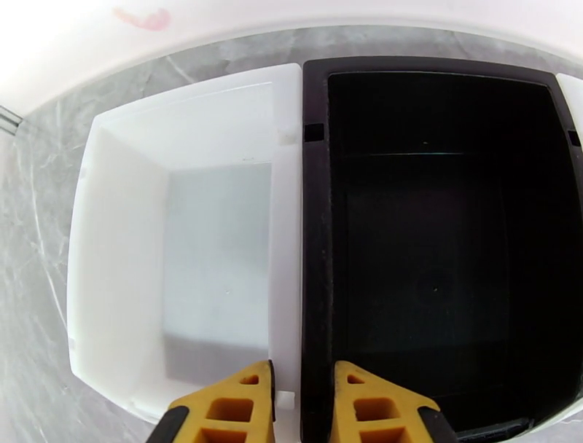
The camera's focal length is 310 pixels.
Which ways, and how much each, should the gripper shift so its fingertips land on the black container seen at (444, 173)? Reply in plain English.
8.3 centimeters to the right, 3.6 centimeters up and 10.0 centimeters forward from the fingertips.
